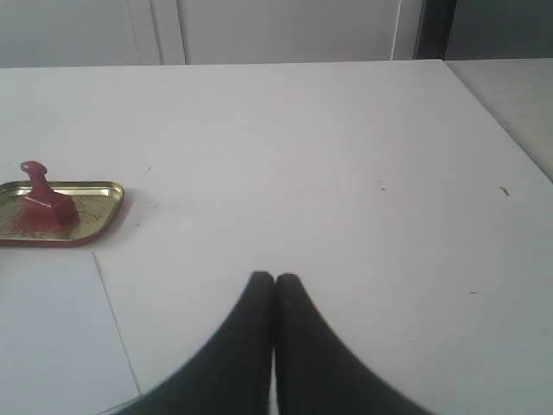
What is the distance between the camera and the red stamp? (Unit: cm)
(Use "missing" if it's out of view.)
approx. 39.9 cm
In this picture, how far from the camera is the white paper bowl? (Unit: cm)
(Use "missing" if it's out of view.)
missing
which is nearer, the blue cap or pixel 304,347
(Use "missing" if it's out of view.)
missing
